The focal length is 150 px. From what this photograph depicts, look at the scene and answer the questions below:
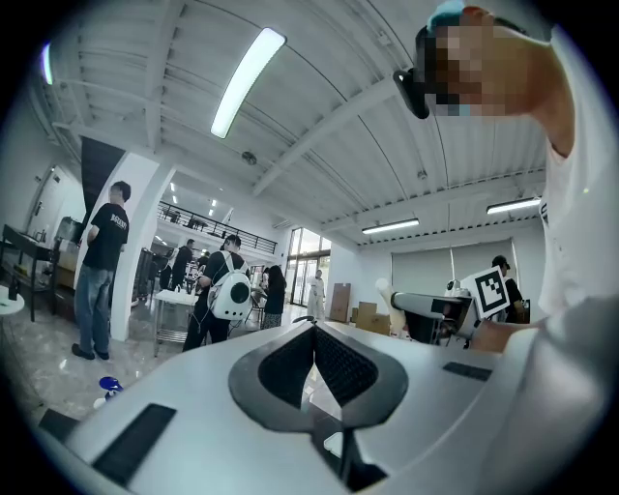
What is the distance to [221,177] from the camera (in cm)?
210.7

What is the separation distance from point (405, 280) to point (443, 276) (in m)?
1.064

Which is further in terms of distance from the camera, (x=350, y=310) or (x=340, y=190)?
(x=350, y=310)

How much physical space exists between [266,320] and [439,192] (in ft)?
11.648

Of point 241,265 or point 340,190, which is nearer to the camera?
point 241,265

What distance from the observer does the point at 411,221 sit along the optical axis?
2355 mm

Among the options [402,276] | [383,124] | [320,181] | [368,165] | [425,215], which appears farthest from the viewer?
[402,276]

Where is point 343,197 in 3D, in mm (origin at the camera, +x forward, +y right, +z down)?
(2600, 594, -972)

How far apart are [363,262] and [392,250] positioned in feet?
3.341

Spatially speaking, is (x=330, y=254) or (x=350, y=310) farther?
(x=330, y=254)

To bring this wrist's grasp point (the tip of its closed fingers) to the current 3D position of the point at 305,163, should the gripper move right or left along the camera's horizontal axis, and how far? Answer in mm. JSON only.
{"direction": "left", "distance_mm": 105}

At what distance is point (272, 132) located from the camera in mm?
1482

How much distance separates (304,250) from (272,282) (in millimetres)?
3977

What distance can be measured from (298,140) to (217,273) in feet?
5.758

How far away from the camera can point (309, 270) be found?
19.570 ft

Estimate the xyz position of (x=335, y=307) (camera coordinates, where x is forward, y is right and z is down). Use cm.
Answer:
(476.4, 79.3, 199.4)

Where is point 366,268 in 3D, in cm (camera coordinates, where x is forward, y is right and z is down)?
(461.9, 178.1, 61.2)

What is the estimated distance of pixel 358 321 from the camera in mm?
4090

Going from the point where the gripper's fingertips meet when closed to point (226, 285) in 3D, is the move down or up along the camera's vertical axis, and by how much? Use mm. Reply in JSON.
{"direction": "down", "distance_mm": 249}

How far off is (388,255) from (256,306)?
3906 millimetres

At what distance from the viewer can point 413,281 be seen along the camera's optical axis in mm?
3636

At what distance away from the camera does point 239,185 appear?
233.0 centimetres

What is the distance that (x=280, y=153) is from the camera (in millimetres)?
1793

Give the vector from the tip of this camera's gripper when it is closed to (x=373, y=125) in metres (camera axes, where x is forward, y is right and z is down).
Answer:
(1.115, 0.660, -1.402)

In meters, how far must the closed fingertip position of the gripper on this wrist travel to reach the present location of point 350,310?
5.015

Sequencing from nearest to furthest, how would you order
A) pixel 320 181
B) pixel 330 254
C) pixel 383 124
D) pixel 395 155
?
pixel 383 124
pixel 395 155
pixel 320 181
pixel 330 254

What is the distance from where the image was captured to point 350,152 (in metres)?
1.641
